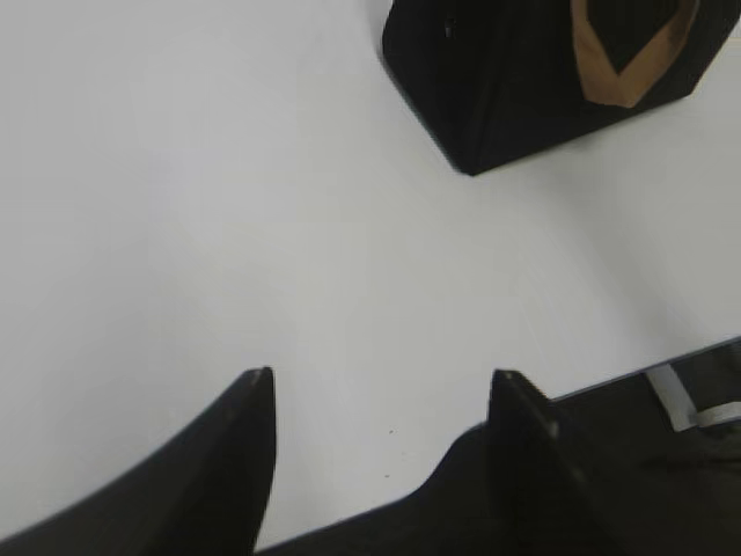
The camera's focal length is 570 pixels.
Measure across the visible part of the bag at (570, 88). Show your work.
Actual size: about 25.7 cm
Opposite edges: (397, 88), (694, 88)
Size in pixels = 694 - 397 = 297 px
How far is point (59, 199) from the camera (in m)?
0.379
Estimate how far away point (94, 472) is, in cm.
30.1
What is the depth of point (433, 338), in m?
0.361
